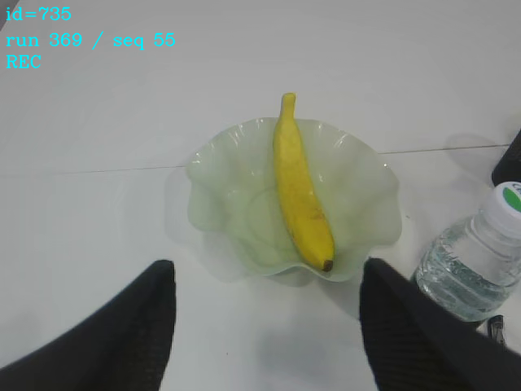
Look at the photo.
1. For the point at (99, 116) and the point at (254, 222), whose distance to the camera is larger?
point at (99, 116)
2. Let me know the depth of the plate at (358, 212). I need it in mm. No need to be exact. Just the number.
431
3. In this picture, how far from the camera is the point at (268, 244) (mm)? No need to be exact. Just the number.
415
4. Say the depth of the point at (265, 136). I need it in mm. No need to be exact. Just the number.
471
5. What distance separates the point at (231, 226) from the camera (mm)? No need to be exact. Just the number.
423
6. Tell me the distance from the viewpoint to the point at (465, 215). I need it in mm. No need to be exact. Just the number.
464
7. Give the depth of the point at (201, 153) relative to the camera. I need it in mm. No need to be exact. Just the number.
430
